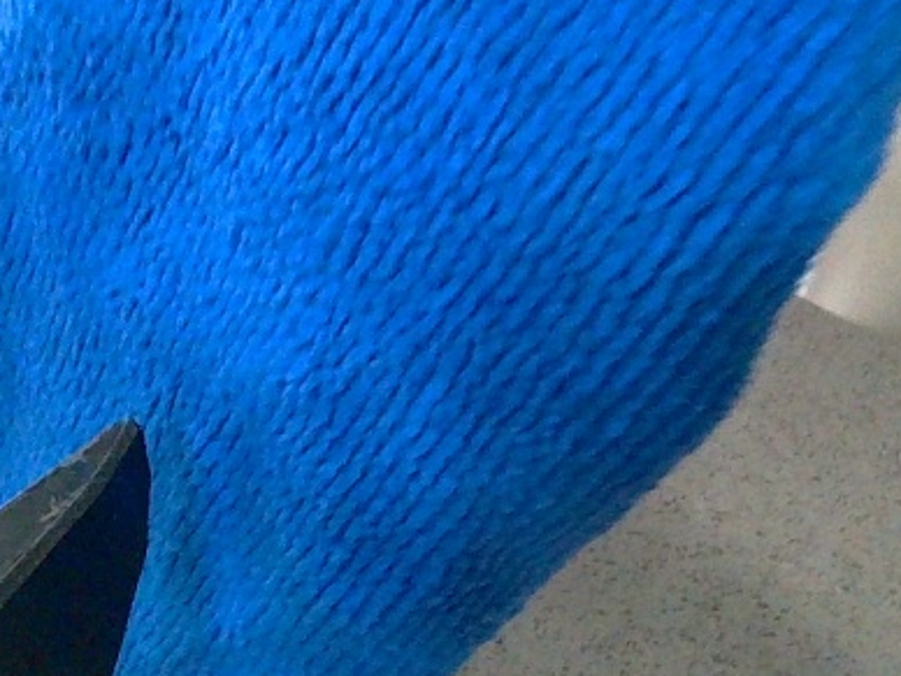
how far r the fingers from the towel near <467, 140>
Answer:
It measures 36 mm.
